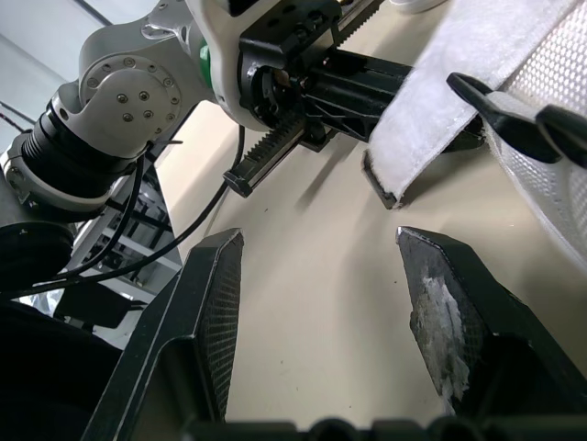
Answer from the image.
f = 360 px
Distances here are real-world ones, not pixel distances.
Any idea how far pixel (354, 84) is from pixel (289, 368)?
118 mm
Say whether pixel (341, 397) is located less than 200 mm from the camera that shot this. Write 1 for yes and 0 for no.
1
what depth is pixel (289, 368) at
146 mm
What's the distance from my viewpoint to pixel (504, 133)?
72 mm
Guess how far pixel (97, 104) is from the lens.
179 mm
